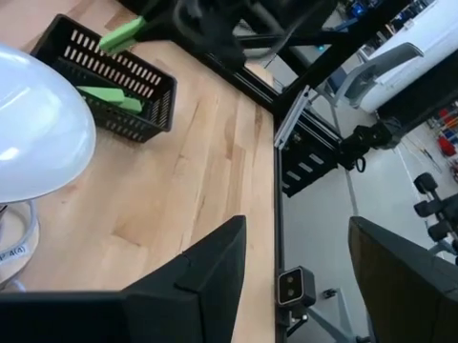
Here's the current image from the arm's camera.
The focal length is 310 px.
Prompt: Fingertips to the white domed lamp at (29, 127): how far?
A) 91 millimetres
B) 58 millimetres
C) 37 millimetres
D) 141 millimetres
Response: D)

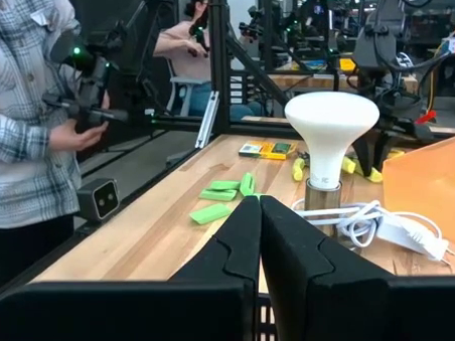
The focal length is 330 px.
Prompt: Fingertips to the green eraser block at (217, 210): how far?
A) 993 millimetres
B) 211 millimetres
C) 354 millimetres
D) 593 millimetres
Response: C)

